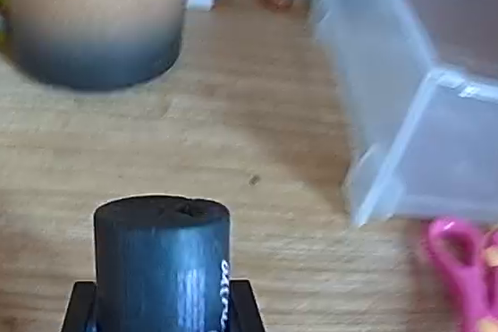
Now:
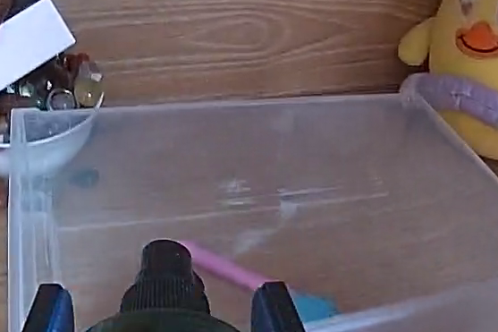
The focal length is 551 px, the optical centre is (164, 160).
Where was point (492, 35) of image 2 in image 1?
out of view
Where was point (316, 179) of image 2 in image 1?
out of view
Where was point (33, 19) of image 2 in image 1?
out of view
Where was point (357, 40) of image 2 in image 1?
out of view
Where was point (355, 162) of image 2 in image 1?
out of view
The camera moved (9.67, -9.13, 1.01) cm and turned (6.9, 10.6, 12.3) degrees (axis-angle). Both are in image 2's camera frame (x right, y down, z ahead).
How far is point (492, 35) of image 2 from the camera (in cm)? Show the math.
Match in image 1: out of view, so can't triangulate
Depth by eye ≈ 35.3 cm
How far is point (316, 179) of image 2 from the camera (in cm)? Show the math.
Match in image 1: out of view, so can't triangulate
Depth by eye ≈ 36.6 cm
